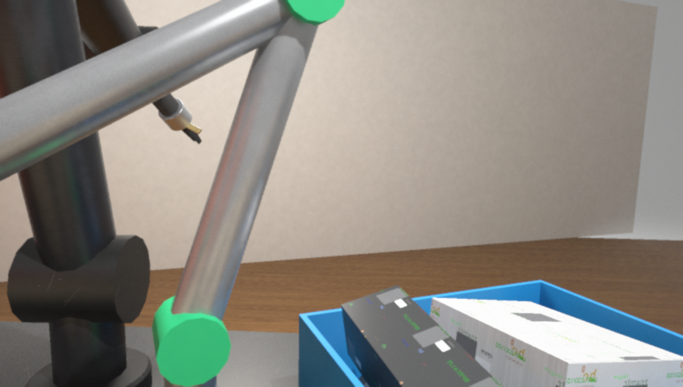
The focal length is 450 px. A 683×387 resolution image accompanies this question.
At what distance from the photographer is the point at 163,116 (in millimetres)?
931

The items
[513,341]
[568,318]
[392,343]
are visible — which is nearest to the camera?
[392,343]

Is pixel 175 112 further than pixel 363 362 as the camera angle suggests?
Yes

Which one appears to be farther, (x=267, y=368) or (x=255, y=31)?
(x=267, y=368)

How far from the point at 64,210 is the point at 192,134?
543 millimetres

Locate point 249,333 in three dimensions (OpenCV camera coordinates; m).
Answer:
(-0.159, 0.241, 0.770)

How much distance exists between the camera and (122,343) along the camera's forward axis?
0.569 meters

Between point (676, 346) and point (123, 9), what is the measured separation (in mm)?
837

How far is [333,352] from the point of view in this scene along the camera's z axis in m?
0.462

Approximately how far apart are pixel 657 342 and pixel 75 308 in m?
0.687

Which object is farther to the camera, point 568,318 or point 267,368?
point 267,368

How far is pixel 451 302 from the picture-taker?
1.884ft

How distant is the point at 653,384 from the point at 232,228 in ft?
1.426

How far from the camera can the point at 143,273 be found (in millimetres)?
591

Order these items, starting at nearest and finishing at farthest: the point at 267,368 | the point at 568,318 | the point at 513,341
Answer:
1. the point at 513,341
2. the point at 568,318
3. the point at 267,368

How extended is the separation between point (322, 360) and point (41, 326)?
1.919ft

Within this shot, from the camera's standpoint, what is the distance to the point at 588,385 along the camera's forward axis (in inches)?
15.94

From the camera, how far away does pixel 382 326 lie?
1.464ft

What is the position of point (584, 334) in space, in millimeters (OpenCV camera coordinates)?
(274, 159, 505)

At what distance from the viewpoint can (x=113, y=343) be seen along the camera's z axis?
553mm

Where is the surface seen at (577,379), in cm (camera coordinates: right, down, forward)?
(21.0, 16.6, 39.9)

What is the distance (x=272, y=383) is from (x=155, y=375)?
16.8 cm

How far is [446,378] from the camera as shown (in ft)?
1.228
